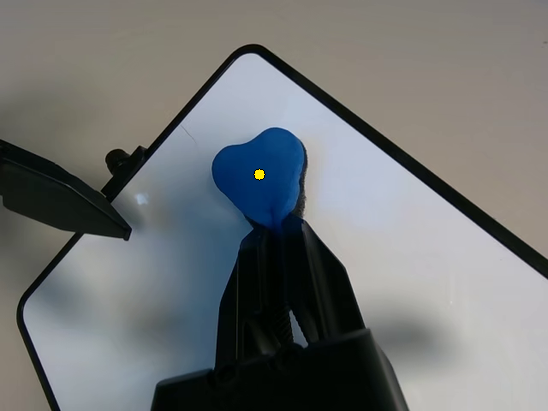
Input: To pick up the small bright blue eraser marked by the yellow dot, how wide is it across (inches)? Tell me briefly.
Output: Best guess: 1.5 inches.
